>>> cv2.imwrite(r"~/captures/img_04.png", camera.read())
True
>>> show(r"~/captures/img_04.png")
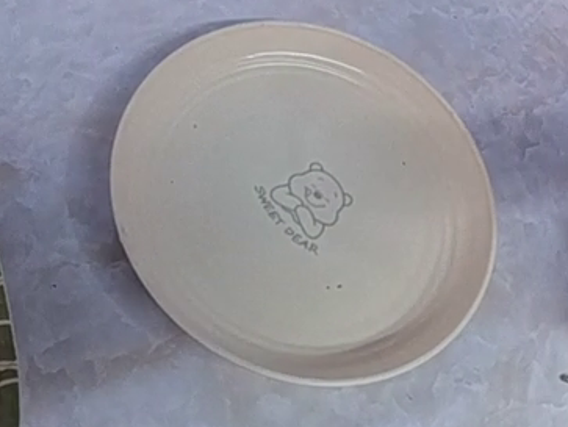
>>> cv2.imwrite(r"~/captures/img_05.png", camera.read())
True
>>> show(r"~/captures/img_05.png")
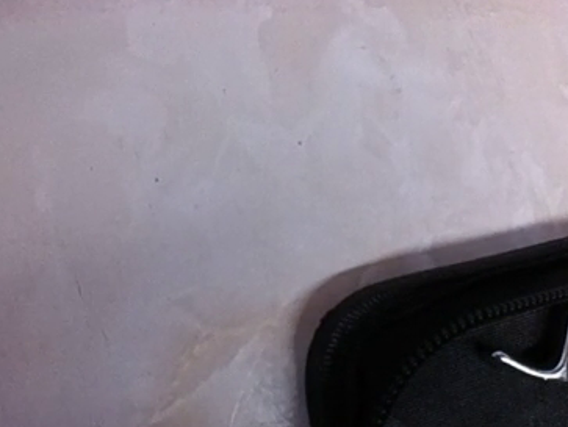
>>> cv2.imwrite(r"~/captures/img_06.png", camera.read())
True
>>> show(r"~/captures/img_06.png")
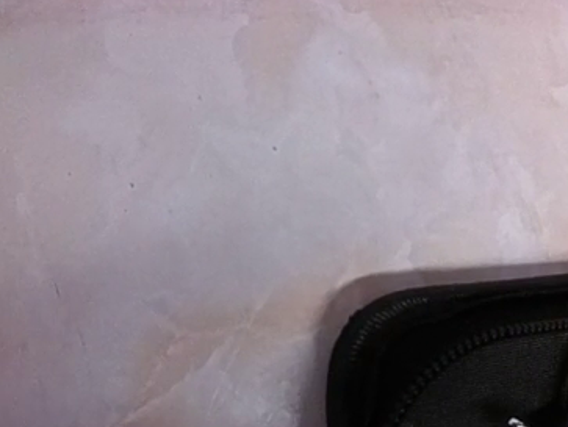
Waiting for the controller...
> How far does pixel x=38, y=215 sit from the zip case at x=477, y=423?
88 mm
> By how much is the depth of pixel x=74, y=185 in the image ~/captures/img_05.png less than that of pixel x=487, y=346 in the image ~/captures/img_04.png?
202 mm
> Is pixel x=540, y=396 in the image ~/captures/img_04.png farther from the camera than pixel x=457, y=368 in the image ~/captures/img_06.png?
yes
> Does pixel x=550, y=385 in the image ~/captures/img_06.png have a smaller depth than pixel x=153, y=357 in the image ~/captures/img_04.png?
yes
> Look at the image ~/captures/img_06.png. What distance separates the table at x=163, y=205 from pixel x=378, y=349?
45 mm
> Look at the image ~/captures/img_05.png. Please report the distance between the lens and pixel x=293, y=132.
94 mm
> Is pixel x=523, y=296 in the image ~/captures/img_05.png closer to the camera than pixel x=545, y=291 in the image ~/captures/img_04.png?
yes
